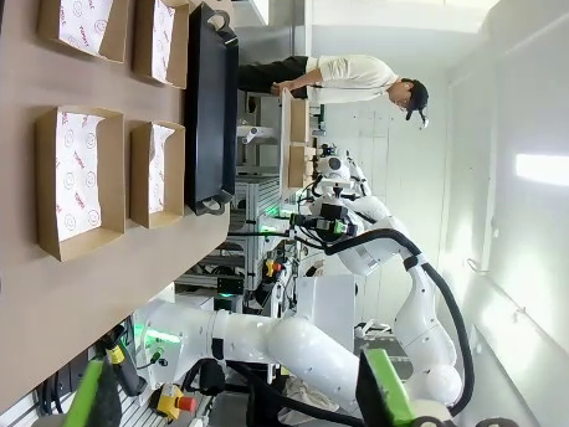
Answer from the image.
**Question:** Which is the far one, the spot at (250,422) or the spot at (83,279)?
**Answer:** Between the spot at (83,279) and the spot at (250,422), the one that lies farther from the camera is the spot at (250,422).

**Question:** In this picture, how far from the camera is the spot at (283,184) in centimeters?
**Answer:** Along the camera's viewing axis, the spot at (283,184) is 268 centimeters out.

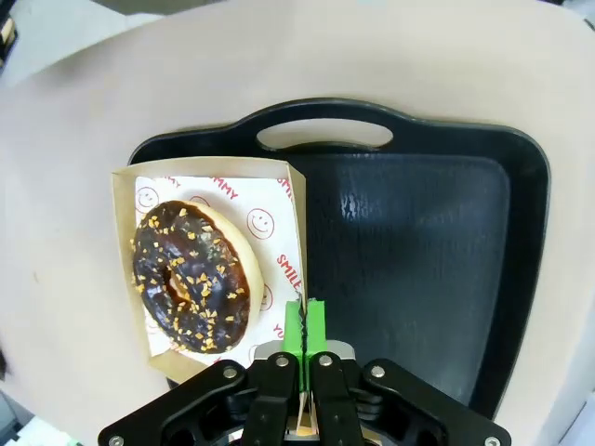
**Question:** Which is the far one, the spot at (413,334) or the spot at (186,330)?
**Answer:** Between the spot at (186,330) and the spot at (413,334), the one that lies farther from the camera is the spot at (413,334).

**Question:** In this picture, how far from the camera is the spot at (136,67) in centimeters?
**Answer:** Along the camera's viewing axis, the spot at (136,67) is 22 centimeters out.

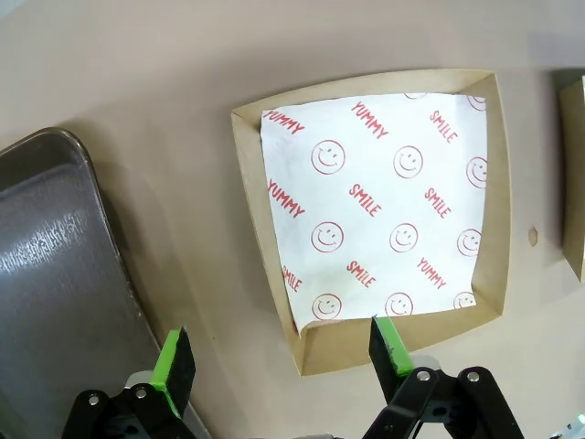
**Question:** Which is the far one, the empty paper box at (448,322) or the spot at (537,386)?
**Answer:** Between the spot at (537,386) and the empty paper box at (448,322), the one that lies farther from the camera is the spot at (537,386).

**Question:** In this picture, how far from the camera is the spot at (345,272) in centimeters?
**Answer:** Along the camera's viewing axis, the spot at (345,272) is 19 centimeters out.

